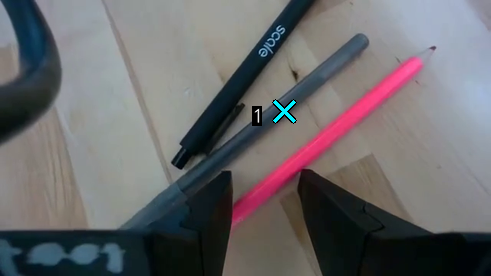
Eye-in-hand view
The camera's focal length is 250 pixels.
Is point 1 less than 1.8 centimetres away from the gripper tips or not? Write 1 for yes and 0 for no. 0
